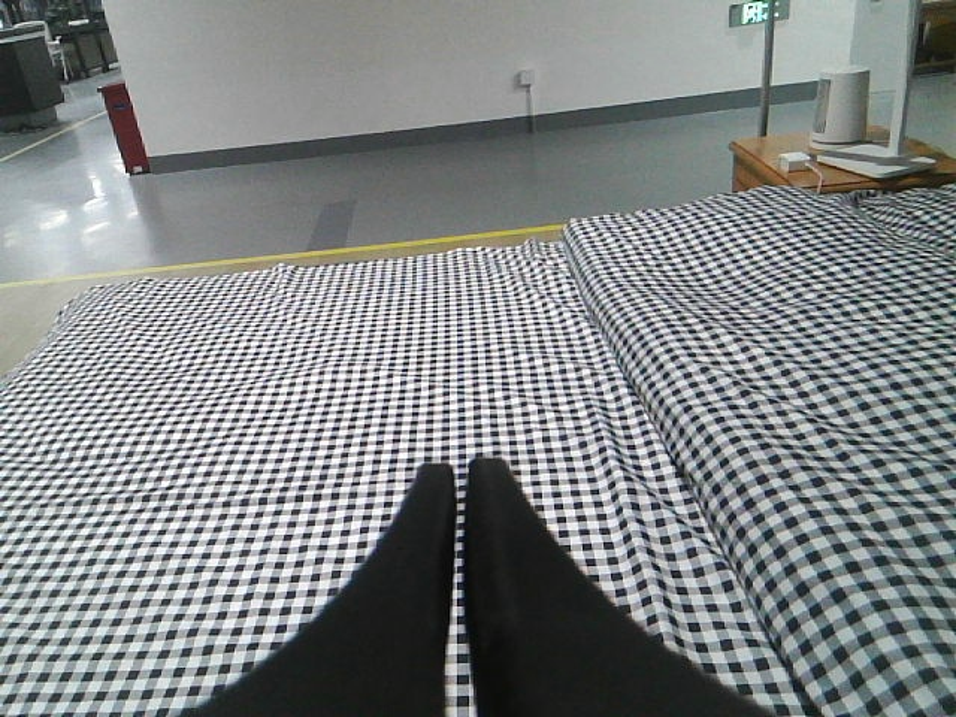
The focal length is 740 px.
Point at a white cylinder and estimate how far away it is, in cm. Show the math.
Location: (841, 90)
Edge pixels: (838, 142), (843, 68)
Size in the image = √((843 - 838)² + (142 - 68)²) = 74 px
Real size ≈ 17.3 cm
Distance = focal length × real size / size in the image = 740 × 17.3 / 74 = 173.0 cm
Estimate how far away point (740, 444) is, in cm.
72.4
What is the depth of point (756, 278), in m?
1.06
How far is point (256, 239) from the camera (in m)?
3.27
